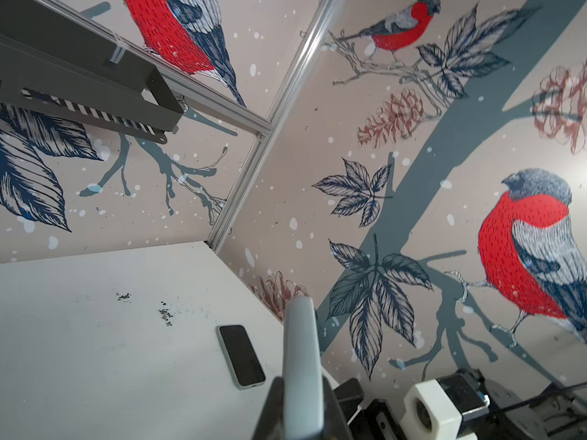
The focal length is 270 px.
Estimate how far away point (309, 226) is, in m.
0.798
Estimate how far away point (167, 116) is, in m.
0.416
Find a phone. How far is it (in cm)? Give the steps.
Location: (242, 361)
Opposite edges: (227, 325), (253, 386)
Apparent size = √((253 − 227)² + (386 − 325)²) = 66 px
Real size ≈ 14.5 cm
Distance from the camera = focal length × real size ÷ apparent size = 270 × 14.5 ÷ 66 = 59.3 cm
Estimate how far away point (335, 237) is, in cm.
76.0
